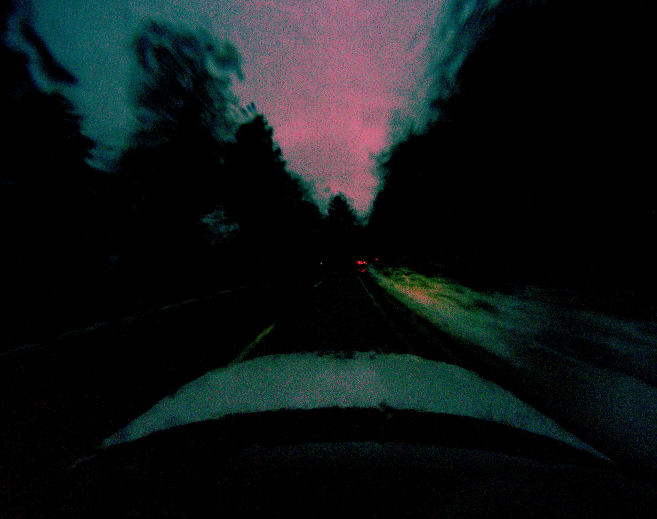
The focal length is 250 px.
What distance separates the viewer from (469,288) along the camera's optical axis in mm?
7340

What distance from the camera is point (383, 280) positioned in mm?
17432

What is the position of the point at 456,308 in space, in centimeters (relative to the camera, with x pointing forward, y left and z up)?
(701, -352, -141)

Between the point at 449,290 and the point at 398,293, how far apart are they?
3557 mm

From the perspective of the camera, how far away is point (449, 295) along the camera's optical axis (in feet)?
25.6

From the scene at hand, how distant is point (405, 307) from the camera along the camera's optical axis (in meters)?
7.39

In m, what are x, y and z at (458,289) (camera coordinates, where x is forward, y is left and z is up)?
(7.86, -4.02, -0.98)

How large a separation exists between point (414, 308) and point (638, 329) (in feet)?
13.9

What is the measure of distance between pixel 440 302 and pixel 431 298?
868 millimetres

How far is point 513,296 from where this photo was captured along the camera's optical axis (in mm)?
5533

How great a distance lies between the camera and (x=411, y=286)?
37.6 feet

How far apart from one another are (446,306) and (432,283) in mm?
2414

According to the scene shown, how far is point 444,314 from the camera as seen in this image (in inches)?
276

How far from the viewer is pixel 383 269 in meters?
24.0

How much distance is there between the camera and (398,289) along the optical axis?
41.0ft

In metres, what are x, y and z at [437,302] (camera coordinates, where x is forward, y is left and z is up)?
(8.12, -3.45, -1.44)
